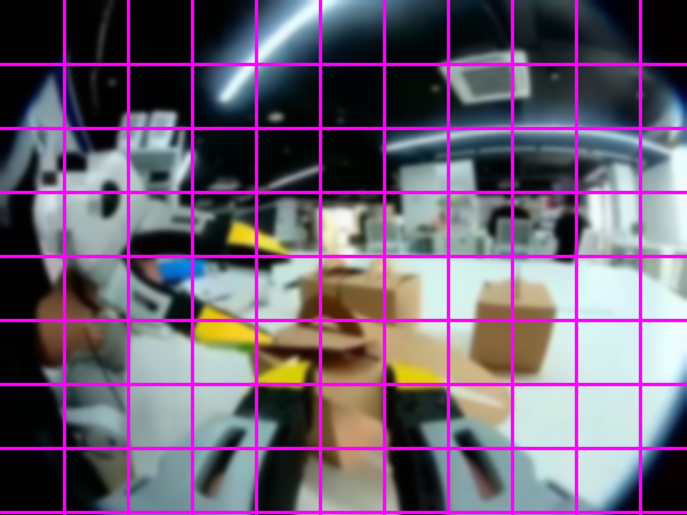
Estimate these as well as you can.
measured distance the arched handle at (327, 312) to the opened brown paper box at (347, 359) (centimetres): 4
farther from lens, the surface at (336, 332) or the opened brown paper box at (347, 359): surface at (336, 332)
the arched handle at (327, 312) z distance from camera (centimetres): 16
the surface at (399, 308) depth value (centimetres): 30
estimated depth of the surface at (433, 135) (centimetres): 329
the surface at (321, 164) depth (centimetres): 470
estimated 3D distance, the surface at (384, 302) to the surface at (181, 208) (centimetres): 26
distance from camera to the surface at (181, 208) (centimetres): 14
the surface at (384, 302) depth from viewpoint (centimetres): 30
